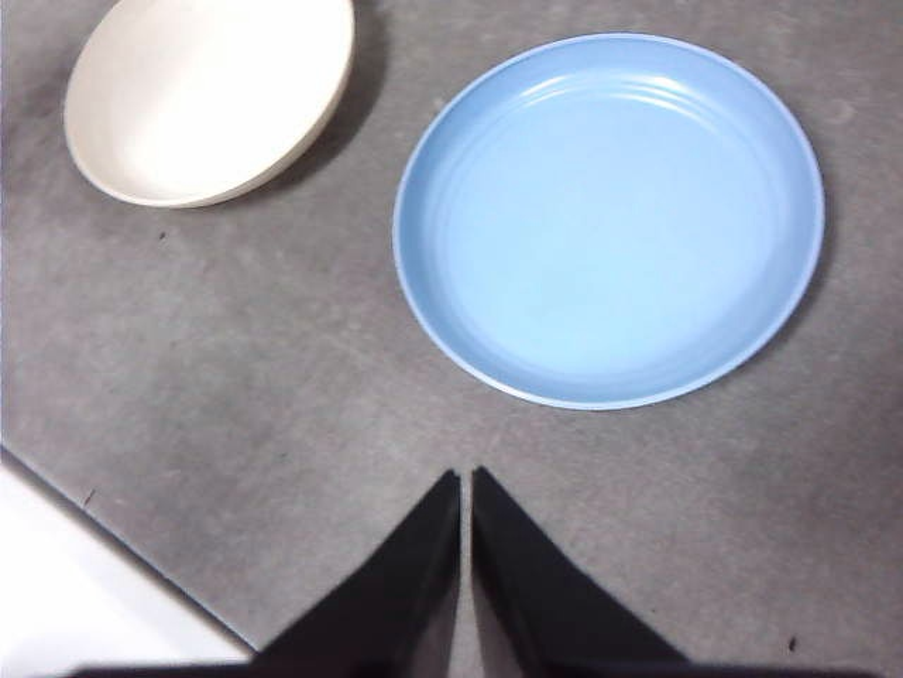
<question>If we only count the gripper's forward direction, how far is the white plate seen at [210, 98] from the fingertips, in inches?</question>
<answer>Counting only the direction the gripper points, the white plate seen at [210, 98] is ahead of the jaw tips by 13.3 in.</answer>
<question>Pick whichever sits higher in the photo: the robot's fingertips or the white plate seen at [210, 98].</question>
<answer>In the photo, the white plate seen at [210, 98] appears higher than the robot's fingertips.</answer>
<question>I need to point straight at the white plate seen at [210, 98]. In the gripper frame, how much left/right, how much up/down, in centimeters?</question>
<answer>In gripper coordinates, pointing the fingers straight at the white plate seen at [210, 98] calls for a shift of 16.3 cm left and 6.6 cm up.</answer>
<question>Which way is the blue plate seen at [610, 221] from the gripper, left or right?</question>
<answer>Compared with the jaws, the blue plate seen at [610, 221] is off to the right.</answer>
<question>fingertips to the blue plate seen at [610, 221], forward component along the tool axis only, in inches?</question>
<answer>Along the tool axis, the blue plate seen at [610, 221] sits beyond the tool tip by 8.6 in.</answer>
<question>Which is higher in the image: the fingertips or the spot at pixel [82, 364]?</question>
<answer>The spot at pixel [82, 364] is higher in the image.</answer>
